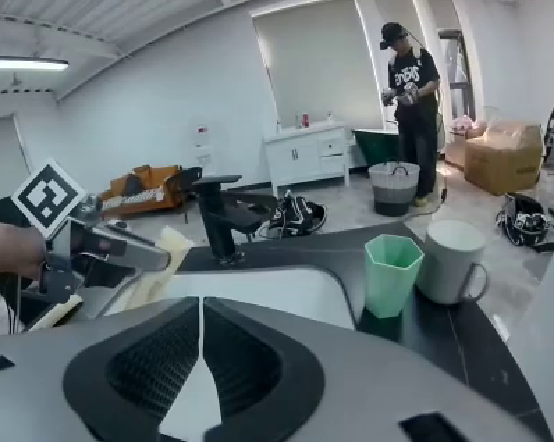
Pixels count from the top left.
Please tell me the depth of the surface at (245,123) as seen from the camera. Tell me briefly. -> The surface at (245,123) sits 9.1 feet from the camera.
please estimate depth for the surface at (138,209)
Answer in a sentence. -> The distance from the camera to the surface at (138,209) is 8.8 feet.
I want to know how far the surface at (306,178) is from the camera. Tell me briefly. -> The depth at the surface at (306,178) is 8.9 feet.
Say how far the surface at (245,123) is from the surface at (306,178). Answer in a sentence. -> The distance of the surface at (245,123) from the surface at (306,178) is about 3.8 feet.
What distance separates the surface at (227,32) from the surface at (138,209)? Answer in a sentence. -> The surface at (227,32) and the surface at (138,209) sit about 9.7 feet from each other.
Please determine whether the surface at (131,245) is closer to the camera than the surface at (180,7). Yes or no? -> yes
